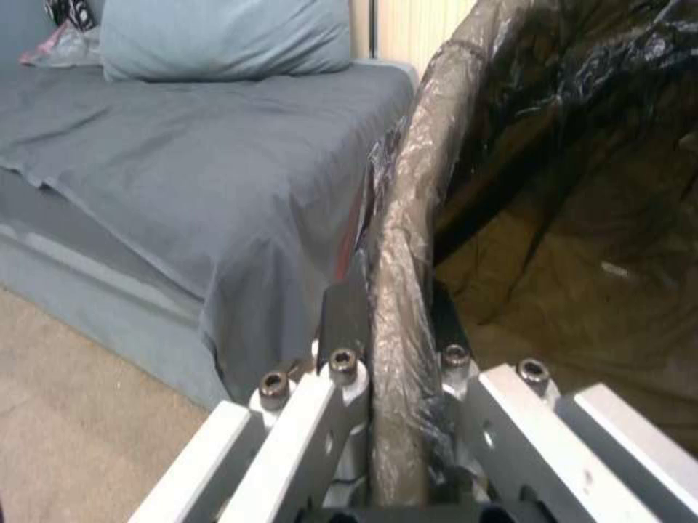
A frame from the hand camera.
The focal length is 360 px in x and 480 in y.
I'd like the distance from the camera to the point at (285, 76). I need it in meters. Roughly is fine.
0.87

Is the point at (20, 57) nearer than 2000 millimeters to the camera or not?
Yes.

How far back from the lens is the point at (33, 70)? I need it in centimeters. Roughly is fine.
103

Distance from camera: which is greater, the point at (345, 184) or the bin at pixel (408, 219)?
point at (345, 184)

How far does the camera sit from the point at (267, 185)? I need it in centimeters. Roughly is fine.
47

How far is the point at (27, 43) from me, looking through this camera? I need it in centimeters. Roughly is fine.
112

